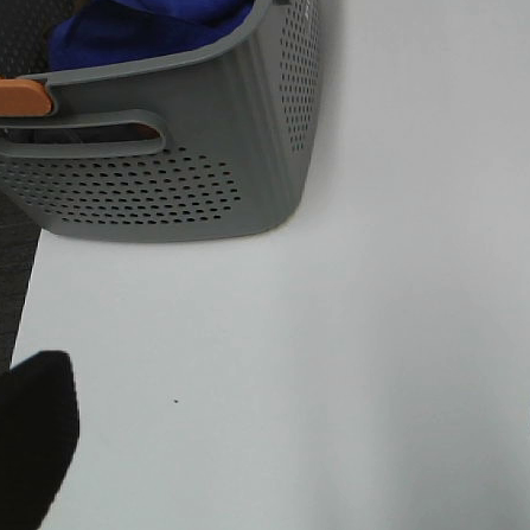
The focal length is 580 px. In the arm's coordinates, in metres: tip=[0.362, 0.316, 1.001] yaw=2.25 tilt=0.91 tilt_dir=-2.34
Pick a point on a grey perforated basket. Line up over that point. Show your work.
Grey perforated basket: at (190, 167)
Going straight down, the gripper lands at: (361, 520)
Error right in the picture ≈ -0.101 m
Error up in the picture ≈ 0.204 m
Picture right, in the arm's axes = (cos(yaw), sin(yaw)) = (cos(2.25), sin(2.25)) = (-0.628, 0.778)
Picture up, in the arm's axes = (-sin(yaw), cos(yaw)) = (-0.778, -0.628)
Move = error right · picture right + error up · picture up = -0.101 · (-0.628, 0.778) + 0.204 · (-0.778, -0.628) = (-0.095, -0.207) m
Target = tip + move = (0.362, 0.316) + (-0.095, -0.207) = (0.267, 0.109) m
Distance to move = √((-0.095)² + (-0.207)²) = 0.228 m
Lined up before the move (within 0.02 m)? 0.228 ≥ 0.02, so no
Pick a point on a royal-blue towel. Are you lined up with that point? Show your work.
Royal-blue towel: at (148, 13)
Going straight down, the gripper lands at: (361, 520)
Error right in the picture ≈ -0.152 m
Error up in the picture ≈ 0.362 m
Picture right, in the arm's axes = (cos(yaw), sin(yaw)) = (cos(2.25), sin(2.25)) = (-0.628, 0.778)
Picture up, in the arm's axes = (-sin(yaw), cos(yaw)) = (-0.778, -0.628)
Move = error right · picture right + error up · picture up = -0.152 · (-0.628, 0.778) + 0.362 · (-0.778, -0.628) = (-0.186, -0.346) m
Target = tip + move = (0.362, 0.316) + (-0.186, -0.346) = (0.176, -0.030) m
Distance to move = √((-0.186)² + (-0.346)²) = 0.393 m
Lined up (within 0.02 m)? 0.393 ≥ 0.02, so no
